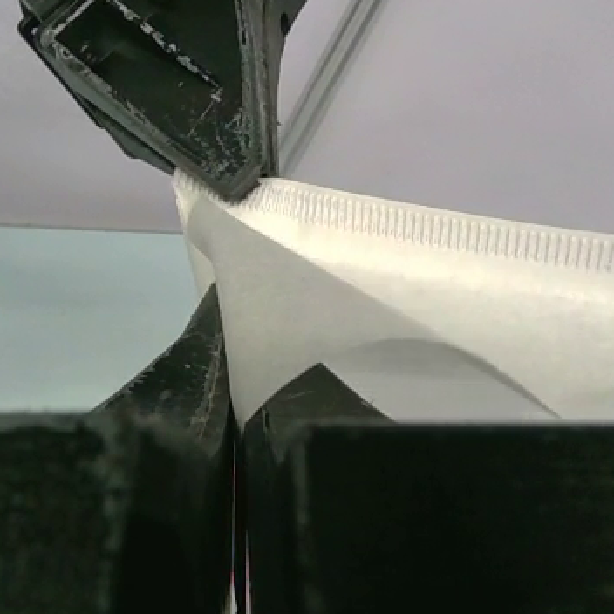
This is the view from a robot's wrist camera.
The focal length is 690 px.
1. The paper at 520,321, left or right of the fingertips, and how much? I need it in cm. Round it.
7cm right.
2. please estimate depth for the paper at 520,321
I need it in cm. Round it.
16cm.
